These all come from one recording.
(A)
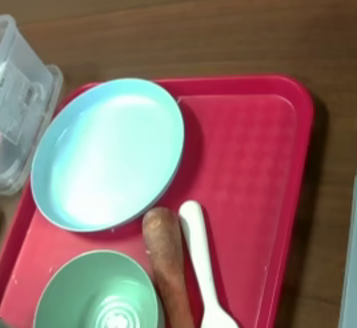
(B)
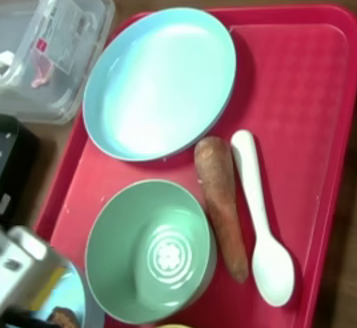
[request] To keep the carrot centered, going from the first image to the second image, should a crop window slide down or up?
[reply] Up
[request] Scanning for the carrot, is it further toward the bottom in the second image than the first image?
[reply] No
